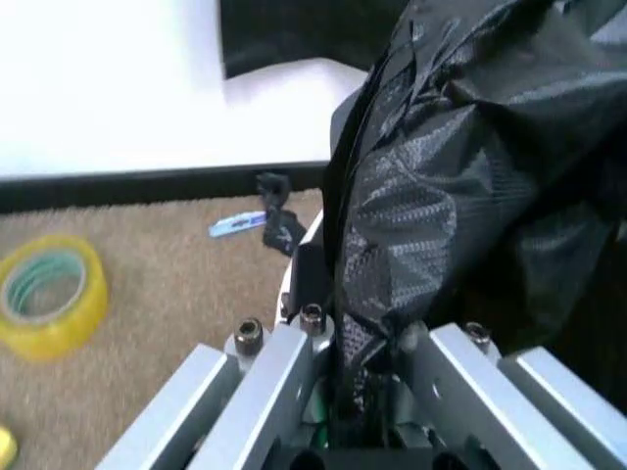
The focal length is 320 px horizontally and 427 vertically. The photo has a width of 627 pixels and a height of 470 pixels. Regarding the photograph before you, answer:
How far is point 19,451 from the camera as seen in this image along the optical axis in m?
0.35

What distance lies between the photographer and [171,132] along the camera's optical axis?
48.9cm

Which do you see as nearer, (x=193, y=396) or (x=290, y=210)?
(x=193, y=396)

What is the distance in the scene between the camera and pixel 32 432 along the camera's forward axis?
0.36 m

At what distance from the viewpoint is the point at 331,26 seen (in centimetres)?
43.9

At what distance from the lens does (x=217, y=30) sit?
0.39 meters

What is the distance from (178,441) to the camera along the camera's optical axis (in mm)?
64

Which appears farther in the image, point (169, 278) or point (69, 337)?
point (169, 278)

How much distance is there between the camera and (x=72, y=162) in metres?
0.47

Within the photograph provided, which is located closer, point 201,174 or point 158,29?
point 158,29

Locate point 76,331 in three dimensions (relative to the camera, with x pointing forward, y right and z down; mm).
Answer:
(401, -303, 91)

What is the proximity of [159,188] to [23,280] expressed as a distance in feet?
0.66

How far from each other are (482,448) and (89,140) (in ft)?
1.79

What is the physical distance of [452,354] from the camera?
7.5 centimetres

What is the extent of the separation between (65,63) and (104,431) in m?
0.34

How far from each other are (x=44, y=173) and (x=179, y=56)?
24.6cm

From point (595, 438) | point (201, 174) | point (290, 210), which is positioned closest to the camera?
point (595, 438)

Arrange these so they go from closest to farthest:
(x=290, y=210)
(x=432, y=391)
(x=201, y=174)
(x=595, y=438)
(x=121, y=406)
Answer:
(x=595, y=438) < (x=432, y=391) < (x=121, y=406) < (x=201, y=174) < (x=290, y=210)

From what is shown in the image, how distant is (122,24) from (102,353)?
0.32m

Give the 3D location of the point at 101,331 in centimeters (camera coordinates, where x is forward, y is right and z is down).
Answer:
(42.7, -28.9, 9.6)

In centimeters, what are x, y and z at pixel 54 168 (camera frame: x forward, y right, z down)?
(46.3, -38.3, -7.5)

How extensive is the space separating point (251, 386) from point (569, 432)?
2.64 inches

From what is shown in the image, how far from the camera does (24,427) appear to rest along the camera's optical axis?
1.178 feet
